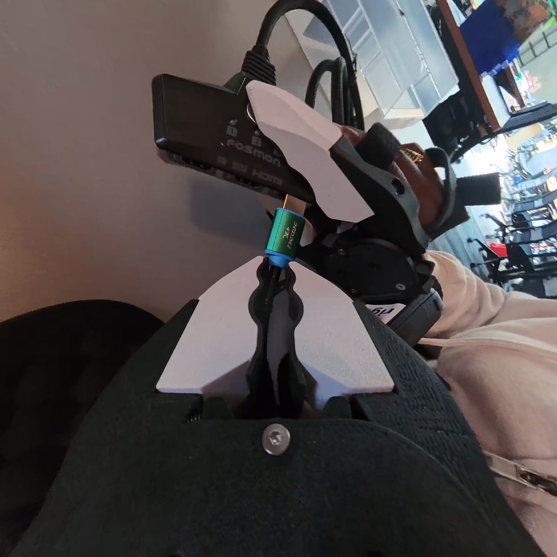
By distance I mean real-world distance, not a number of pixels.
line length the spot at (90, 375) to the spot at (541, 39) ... 6.469 m.
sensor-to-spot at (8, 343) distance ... 0.088 m.
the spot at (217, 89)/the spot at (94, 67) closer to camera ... The spot at (217, 89).
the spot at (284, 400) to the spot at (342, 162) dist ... 0.140 m.
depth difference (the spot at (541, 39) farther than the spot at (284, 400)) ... 3.394 m.
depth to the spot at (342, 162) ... 0.112 m.
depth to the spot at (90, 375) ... 0.097 m.
